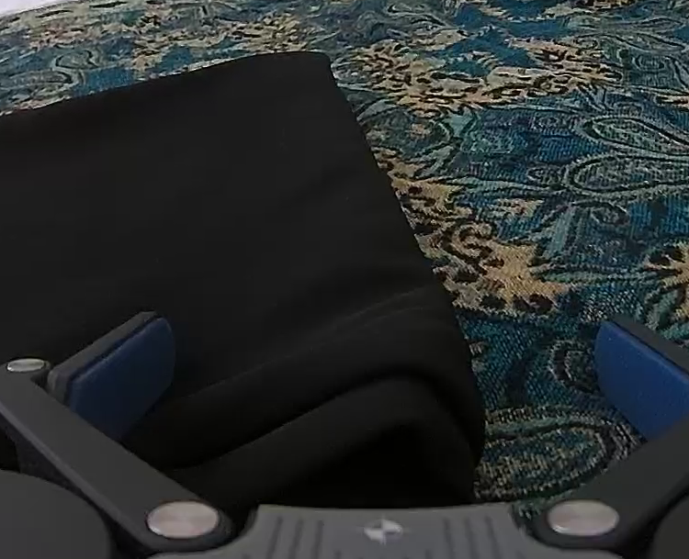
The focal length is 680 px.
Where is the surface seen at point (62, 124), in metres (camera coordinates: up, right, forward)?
(0.052, -0.101, 0.224)

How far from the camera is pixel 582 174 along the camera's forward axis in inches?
8.45

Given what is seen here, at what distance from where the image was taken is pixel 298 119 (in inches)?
8.61

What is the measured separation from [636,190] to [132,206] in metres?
0.15

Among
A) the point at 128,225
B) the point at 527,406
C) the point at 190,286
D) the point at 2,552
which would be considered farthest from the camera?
the point at 128,225

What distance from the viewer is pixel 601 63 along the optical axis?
0.29 metres

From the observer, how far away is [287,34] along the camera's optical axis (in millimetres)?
394

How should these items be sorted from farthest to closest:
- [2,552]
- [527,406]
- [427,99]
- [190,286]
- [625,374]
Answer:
[427,99], [190,286], [527,406], [625,374], [2,552]

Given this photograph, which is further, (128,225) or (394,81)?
(394,81)

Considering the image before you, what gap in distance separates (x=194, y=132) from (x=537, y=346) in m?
0.13

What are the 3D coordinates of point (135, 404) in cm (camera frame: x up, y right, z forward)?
(-2.2, -3.6, 11.4)

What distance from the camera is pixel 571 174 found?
0.22 m

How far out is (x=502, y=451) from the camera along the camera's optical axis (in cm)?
12.2

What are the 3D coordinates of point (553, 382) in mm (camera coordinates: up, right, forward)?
(-23, 44, 141)

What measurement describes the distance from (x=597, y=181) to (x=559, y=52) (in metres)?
0.13

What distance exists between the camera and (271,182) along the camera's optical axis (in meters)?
0.19

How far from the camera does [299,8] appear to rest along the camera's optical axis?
44.9 cm

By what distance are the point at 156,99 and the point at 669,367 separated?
0.20 meters

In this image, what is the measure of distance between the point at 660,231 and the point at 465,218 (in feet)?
0.19

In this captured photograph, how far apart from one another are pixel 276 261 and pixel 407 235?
3.2cm

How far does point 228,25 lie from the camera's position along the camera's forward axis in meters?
0.43

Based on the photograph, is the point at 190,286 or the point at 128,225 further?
the point at 128,225

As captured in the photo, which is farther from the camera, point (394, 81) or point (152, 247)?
point (394, 81)
